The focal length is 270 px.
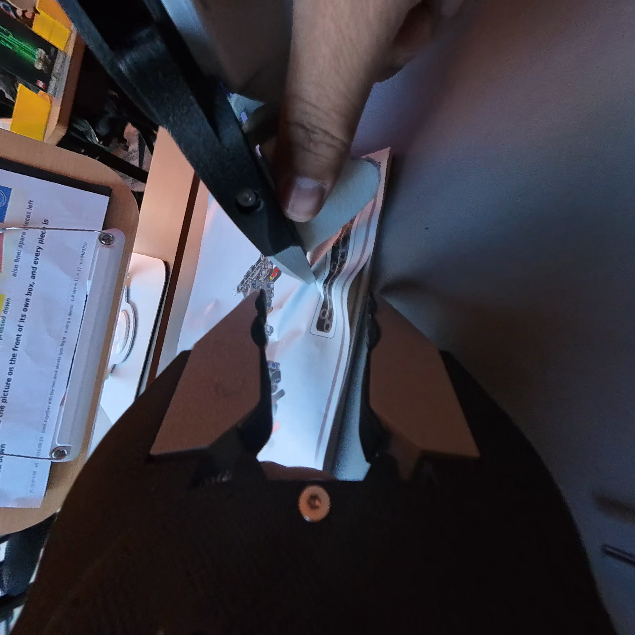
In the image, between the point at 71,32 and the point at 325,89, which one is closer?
the point at 325,89

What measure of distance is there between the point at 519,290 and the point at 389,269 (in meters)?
0.062

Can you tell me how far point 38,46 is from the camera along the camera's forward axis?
1.111 meters

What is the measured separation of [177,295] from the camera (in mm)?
303

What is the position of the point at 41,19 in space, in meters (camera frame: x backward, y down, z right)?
(-1.088, -1.216, -1.127)

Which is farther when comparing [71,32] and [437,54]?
[71,32]

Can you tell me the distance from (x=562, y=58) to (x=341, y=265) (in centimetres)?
13.3

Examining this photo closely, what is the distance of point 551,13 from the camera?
0.398 feet

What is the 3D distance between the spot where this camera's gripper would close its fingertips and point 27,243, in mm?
266

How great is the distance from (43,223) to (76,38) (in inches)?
57.61

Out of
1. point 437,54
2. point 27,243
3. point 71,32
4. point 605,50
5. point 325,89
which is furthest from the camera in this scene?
point 71,32

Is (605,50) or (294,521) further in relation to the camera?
(605,50)

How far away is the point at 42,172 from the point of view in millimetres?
235

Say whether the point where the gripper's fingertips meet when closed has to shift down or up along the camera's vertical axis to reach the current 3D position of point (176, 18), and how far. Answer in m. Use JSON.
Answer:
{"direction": "up", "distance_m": 0.046}

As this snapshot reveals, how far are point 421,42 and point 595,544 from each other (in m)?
0.178

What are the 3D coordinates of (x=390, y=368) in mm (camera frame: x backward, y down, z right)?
(-85, 16, 23)

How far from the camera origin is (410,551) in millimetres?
44

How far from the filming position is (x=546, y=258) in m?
0.111

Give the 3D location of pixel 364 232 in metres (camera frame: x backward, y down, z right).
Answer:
(-0.161, -0.052, 0.028)

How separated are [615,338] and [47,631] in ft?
0.528

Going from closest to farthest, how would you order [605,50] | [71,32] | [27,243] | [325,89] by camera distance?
[325,89], [605,50], [27,243], [71,32]

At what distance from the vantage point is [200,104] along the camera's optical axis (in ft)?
0.196

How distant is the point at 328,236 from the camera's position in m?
0.133

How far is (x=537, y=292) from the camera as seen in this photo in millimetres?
111

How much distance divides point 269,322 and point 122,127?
221.4cm

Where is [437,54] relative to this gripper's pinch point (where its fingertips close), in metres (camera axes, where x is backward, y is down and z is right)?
(0.000, -0.135, 0.069)

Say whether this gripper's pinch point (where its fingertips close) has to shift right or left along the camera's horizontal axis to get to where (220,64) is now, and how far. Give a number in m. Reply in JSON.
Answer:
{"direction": "left", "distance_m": 0.023}
